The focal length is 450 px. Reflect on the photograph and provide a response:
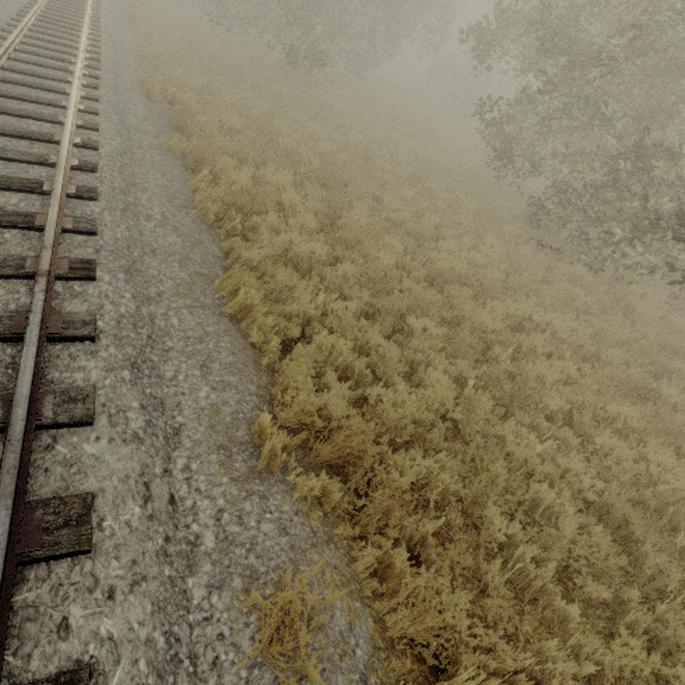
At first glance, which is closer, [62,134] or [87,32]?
[62,134]

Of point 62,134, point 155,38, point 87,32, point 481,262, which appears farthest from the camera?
point 155,38

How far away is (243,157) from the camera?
1046cm

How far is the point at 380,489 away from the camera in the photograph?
4.06 meters

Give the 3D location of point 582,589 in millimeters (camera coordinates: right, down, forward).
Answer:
(2260, 2317, 4627)

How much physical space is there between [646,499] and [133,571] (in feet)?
19.2

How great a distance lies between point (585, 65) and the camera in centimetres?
1204

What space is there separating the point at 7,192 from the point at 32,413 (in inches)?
154

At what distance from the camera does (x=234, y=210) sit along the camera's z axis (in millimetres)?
7659

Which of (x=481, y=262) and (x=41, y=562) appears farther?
(x=481, y=262)

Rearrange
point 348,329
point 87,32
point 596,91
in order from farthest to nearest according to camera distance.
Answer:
1. point 87,32
2. point 596,91
3. point 348,329

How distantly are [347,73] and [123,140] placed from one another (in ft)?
86.3

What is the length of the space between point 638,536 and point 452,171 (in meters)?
12.9

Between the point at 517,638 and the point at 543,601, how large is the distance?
0.49 meters

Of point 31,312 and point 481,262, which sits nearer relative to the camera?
point 31,312

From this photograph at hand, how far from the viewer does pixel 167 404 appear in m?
4.04

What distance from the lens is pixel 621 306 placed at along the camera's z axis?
409 inches

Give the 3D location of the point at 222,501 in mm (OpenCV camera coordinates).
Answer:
(-943, 1223, 3560)

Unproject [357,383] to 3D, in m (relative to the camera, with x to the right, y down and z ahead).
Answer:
(0.18, 0.52, 6.00)

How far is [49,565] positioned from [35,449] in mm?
862

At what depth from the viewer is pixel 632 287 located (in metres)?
11.1

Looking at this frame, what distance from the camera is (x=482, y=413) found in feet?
18.0

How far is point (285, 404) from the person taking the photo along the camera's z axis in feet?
15.2
